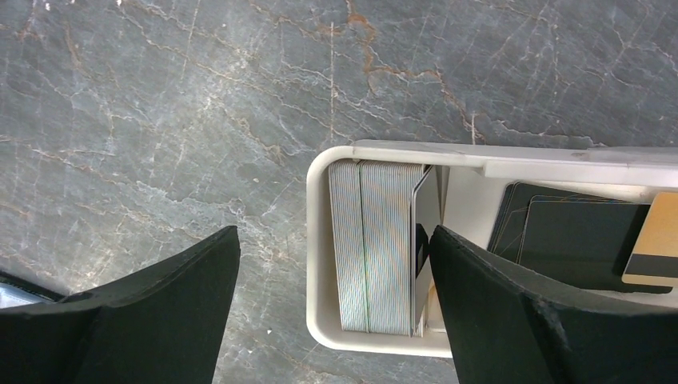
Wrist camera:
Along the viewing direction, how far away is the black card at pixel (580, 235)? Answer in meters. Leave out the unit. Answer: 0.193
how much further forward from the gripper tips to the white tray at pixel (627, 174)
Answer in meters. Leave out the unit. Answer: 0.007
What is the lateral distance, with direction, from the gripper tips to the white tray? Answer in meters. Answer: 0.113 right
How much lateral travel brings the tool tip in line with the black card at pixel (580, 235)? Answer in meters. Answer: 0.138 right
